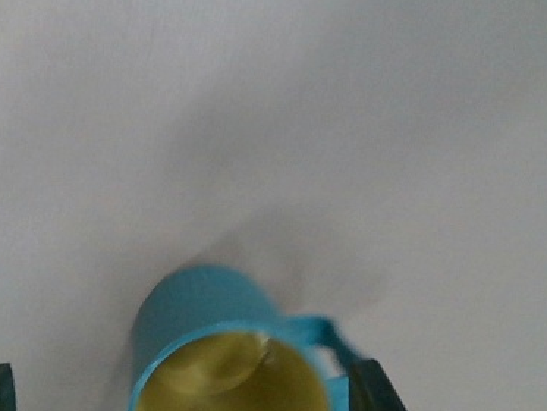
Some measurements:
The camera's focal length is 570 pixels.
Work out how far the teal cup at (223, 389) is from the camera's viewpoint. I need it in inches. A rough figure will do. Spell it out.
Twelve inches

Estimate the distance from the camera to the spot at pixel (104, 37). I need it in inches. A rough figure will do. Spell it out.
Eleven inches

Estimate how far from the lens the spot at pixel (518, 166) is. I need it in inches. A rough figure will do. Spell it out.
Thirteen inches

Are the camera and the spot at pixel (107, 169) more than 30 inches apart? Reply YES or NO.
NO

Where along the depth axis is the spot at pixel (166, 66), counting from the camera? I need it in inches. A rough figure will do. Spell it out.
Eleven inches

